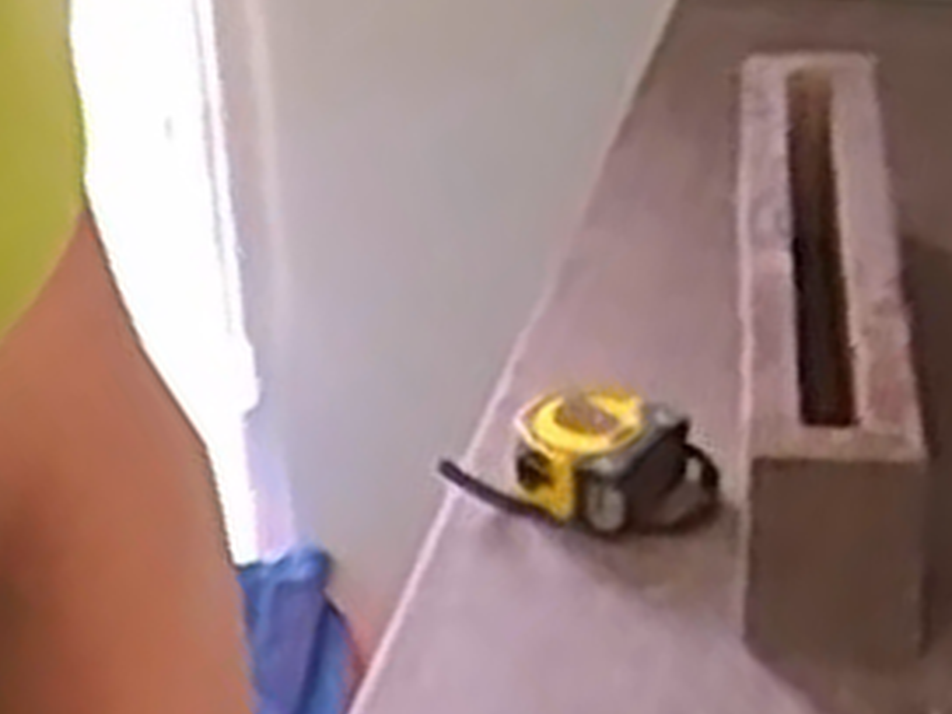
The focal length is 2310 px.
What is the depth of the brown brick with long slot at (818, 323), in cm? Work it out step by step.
Opposite edges: (826, 53), (837, 663)
True span ≈ 28.0 cm
Span in pixels = √((837 - 826)² + (663 - 53)²) = 610 px
Distance from the camera = focal length · true span / span in pixels = 2310 · 28.0 / 610 = 106.0 cm
